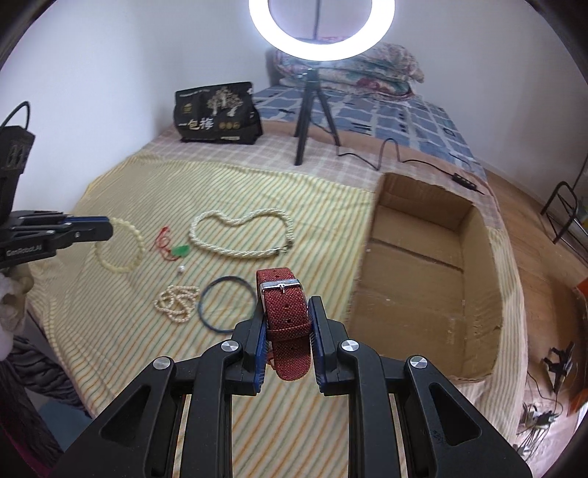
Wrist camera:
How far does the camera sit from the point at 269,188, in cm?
approximately 36.6 centimeters
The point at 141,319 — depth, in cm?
approximately 22.4 centimeters
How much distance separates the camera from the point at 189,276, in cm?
approximately 26.4 centimeters
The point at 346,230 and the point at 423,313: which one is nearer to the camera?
the point at 423,313
